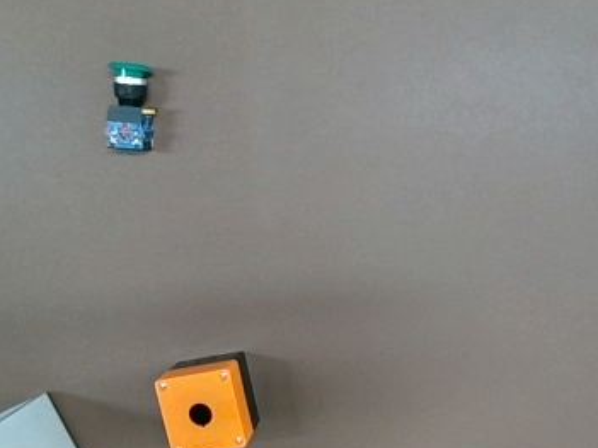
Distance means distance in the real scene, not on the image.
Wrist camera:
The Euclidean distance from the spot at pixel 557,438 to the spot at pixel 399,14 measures 44.3 centimetres.
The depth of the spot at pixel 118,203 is 67.7 centimetres.
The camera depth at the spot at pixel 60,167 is 68.2 centimetres.
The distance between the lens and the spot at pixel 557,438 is 62.6 centimetres.
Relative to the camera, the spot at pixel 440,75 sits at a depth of 61.8 centimetres.
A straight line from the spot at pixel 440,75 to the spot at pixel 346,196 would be 14.3 centimetres long.
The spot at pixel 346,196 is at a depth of 64.1 centimetres.
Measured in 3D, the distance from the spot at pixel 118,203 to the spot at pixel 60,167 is 6.5 centimetres.
